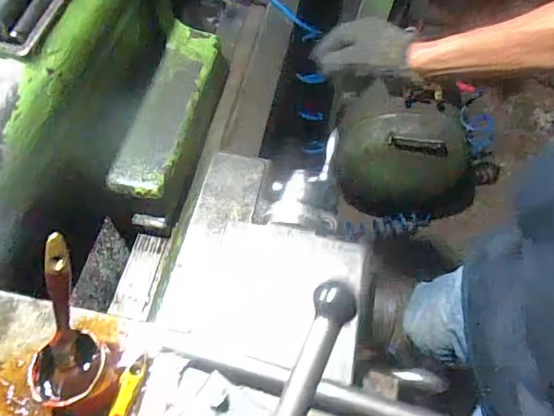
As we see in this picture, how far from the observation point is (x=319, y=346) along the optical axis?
0.244m

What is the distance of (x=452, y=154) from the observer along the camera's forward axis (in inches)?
53.95

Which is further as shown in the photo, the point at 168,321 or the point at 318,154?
the point at 318,154

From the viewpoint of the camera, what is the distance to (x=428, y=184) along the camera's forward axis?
1.476 m

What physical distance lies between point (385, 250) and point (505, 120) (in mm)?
612

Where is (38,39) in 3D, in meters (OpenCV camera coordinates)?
(-0.215, -0.152, 0.422)

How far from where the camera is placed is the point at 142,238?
0.649 meters

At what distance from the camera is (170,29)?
0.683 meters

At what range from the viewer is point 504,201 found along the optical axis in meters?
1.522

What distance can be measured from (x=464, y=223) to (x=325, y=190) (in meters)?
1.158

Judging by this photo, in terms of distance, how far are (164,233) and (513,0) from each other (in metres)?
0.961

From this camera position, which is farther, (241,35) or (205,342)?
(241,35)

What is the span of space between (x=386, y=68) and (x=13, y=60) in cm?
39.4

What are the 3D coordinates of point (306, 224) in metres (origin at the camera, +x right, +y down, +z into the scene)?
(0.028, 0.015, 0.474)

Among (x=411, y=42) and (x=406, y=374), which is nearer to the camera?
(x=411, y=42)

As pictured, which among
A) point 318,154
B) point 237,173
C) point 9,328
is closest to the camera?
point 9,328

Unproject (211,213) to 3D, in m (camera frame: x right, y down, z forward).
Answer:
(-0.082, 0.006, 0.601)

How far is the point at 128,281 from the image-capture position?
61.5cm

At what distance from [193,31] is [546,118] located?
1.434 meters

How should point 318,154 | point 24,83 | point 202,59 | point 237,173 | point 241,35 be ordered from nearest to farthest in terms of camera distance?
point 24,83 < point 237,173 < point 202,59 < point 241,35 < point 318,154

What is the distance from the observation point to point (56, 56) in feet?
1.423

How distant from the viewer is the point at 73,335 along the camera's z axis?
415 millimetres

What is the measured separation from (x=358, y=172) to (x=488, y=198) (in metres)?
0.492
